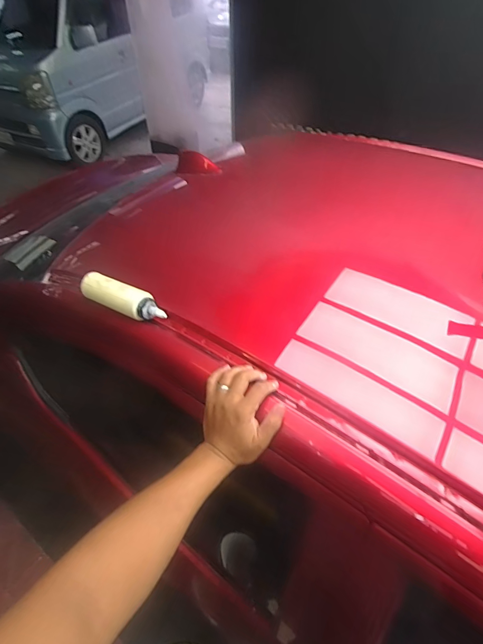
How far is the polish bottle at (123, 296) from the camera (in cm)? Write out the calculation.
Edge pixels: (81, 280), (167, 317)
Real size ≈ 17.8 cm
Size in pixels = sqrt((167 - 81)^2 + (317 - 280)^2) = 94 px
Focal length ≈ 340 px
Depth = focal length * real size / size in pixels = 340 * 17.8 / 94 = 64.4 cm
